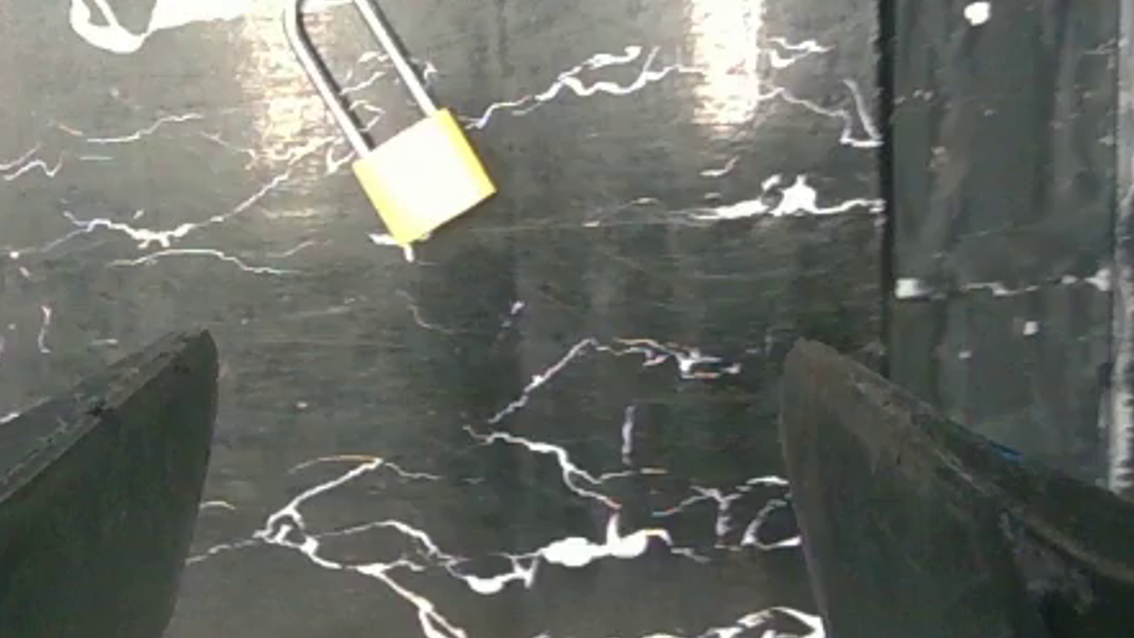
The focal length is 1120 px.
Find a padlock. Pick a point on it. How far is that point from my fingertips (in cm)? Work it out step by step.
Where the fingertips would meet: pixel (492, 361), depth ≈ 14.9 cm
Padlock: pixel (420, 173), depth ≈ 36.7 cm
Forward = object depth − fingertip depth = 36.7 − 14.9 = 21.8 cm
Right of the fingertips ≈ -2.7 cm
Down from the fingertips ≈ -3.6 cm
Distance = √(forward² + right² + down²) = √(21.8² + (-2.7)² + (-3.6)²) = 22.3 cm
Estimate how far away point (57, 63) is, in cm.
36.5
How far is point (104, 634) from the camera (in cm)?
11.1
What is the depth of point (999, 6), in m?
0.368
